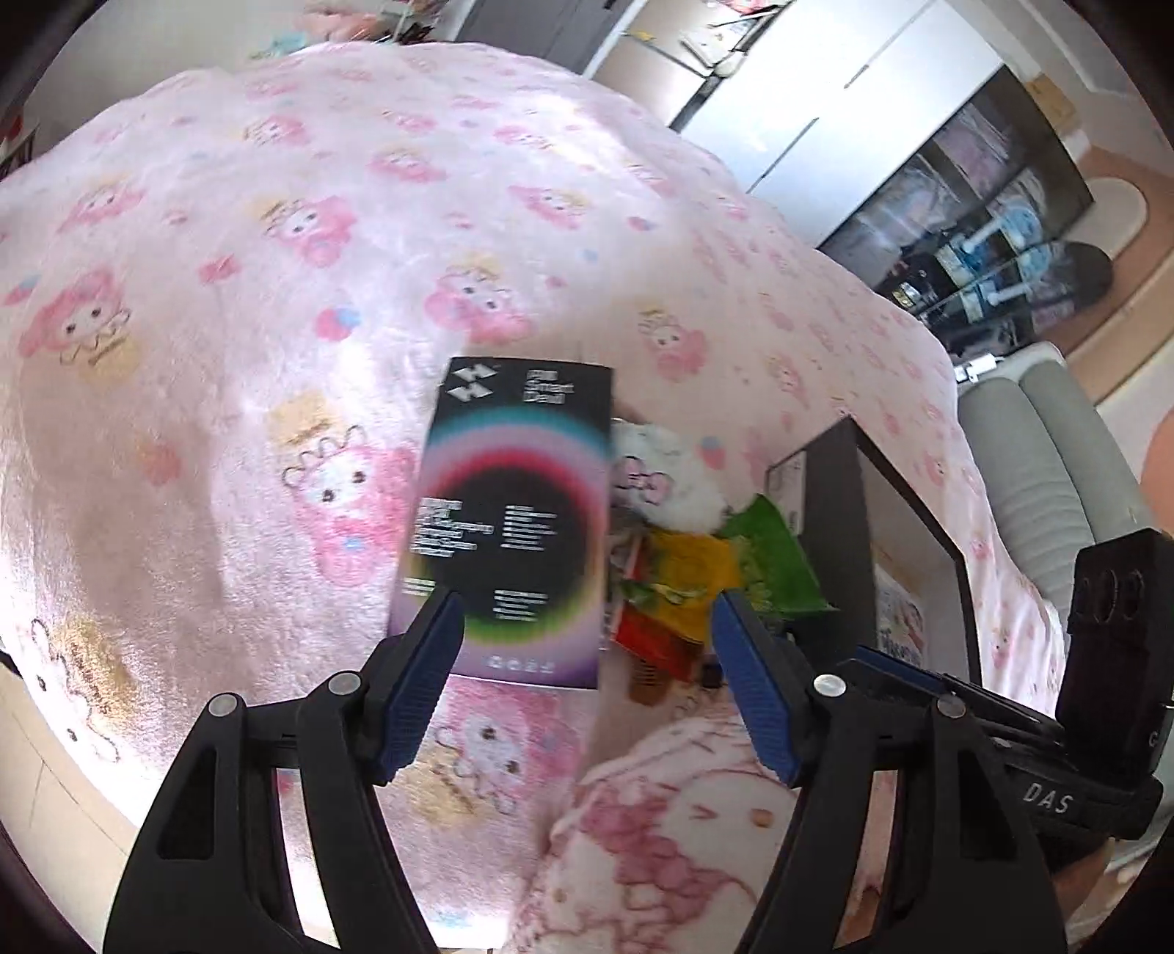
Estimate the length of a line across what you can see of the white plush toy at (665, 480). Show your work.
Actual size ≈ 5.3 cm
Opposite edges: (653, 525), (678, 437)
Size in the image = √((678 - 653)² + (525 - 437)²) = 91 px
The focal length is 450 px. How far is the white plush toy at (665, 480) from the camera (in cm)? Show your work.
Depth = focal length × actual size / size in the image = 450 × 5.3 / 91 = 26.2 cm
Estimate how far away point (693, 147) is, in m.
0.875
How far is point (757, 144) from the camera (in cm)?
139.1
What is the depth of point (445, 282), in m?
0.291
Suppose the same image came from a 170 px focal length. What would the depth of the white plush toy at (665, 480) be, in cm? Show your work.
Depth = focal length × actual size / size in the image = 170 × 5.3 / 91 = 9.9 cm
